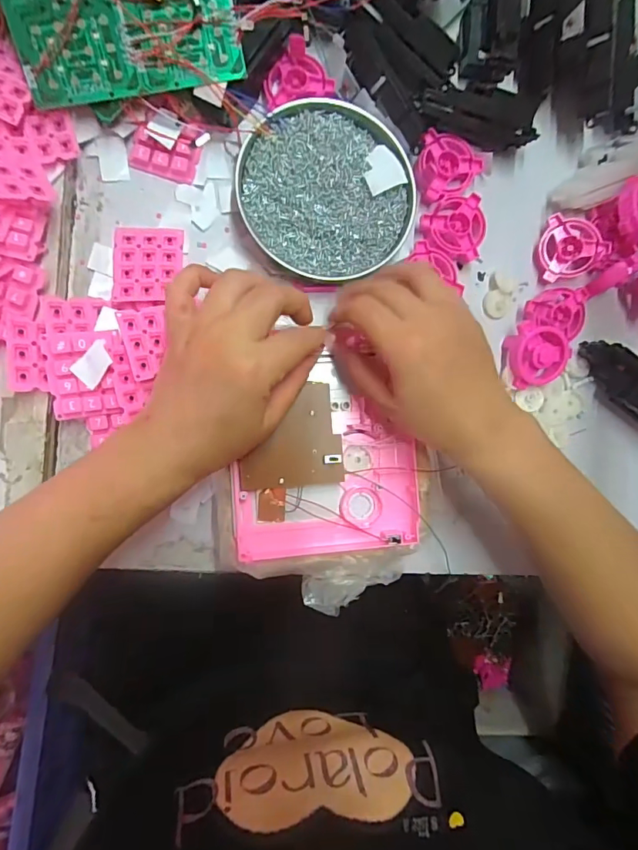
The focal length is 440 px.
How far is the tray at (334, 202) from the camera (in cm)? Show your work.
Edges: (325, 97), (325, 285)
True span ≈ 14.7 cm
Span in the image = 285 - 97 = 188 px
Distance from the camera = focal length · true span / span in the image = 440 · 14.7 / 188 = 34.4 cm
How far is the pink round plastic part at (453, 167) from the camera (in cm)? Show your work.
Edges: (431, 129), (431, 205)
True span ≈ 6.3 cm
Span in the image = 205 - 129 = 76 px
Distance from the camera = focal length · true span / span in the image = 440 · 6.3 / 76 = 36.5 cm
